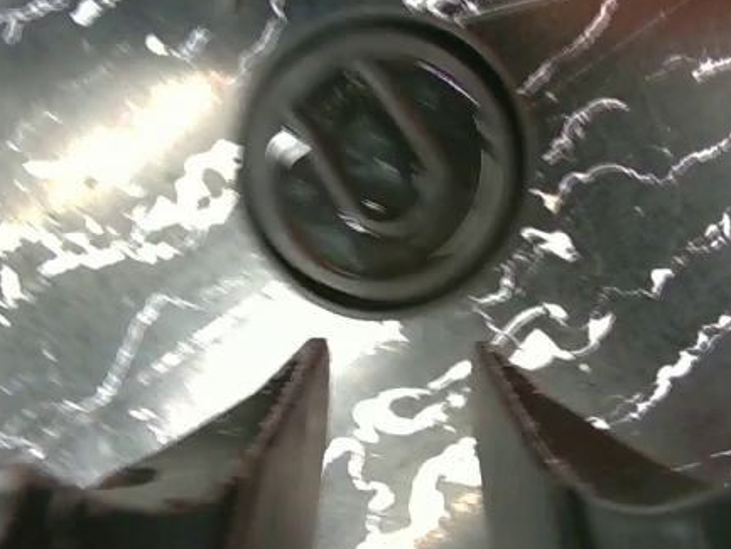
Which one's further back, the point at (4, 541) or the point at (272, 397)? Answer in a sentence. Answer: Of the point at (4, 541) and the point at (272, 397), the camera is farther from the point at (272, 397).
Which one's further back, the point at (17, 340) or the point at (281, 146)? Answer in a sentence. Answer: Of the point at (17, 340) and the point at (281, 146), the camera is farther from the point at (17, 340).
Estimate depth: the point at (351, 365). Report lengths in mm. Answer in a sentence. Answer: Seen from the camera, the point at (351, 365) lies at a depth of 298 millimetres.
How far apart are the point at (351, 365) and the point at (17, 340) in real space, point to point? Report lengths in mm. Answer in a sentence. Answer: The real-world distance between the point at (351, 365) and the point at (17, 340) is approximately 154 millimetres.
